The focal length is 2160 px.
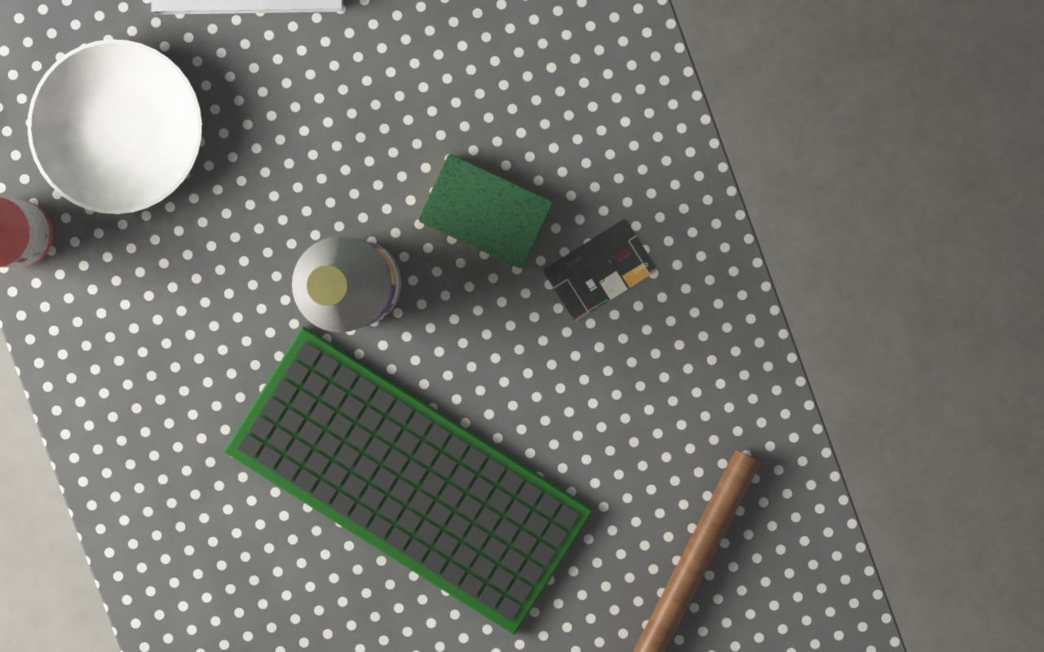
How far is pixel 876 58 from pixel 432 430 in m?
0.934

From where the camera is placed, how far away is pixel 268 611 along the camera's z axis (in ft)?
6.237

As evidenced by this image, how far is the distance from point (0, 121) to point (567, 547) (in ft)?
2.034

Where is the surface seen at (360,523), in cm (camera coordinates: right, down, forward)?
(-14.0, 17.2, 188.2)

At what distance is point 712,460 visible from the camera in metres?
1.898

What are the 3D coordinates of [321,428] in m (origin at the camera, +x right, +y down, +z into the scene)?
(-0.175, 0.089, 1.883)

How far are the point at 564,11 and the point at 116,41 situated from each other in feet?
1.271

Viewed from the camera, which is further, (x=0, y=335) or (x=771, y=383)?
(x=0, y=335)

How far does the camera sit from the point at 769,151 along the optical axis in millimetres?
2560

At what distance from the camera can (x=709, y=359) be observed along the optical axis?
6.218 feet

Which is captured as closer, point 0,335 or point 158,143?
point 158,143

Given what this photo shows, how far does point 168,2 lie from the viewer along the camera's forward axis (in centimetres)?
186.3

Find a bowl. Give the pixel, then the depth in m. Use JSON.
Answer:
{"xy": [114, 126], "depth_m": 1.886}

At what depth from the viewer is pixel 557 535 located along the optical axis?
6.175 ft

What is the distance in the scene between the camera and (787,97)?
2.558 m

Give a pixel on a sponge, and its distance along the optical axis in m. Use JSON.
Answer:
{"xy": [485, 211], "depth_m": 1.866}

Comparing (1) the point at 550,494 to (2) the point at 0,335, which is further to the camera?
(2) the point at 0,335

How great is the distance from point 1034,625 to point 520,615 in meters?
0.927

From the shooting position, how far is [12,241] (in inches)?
69.95
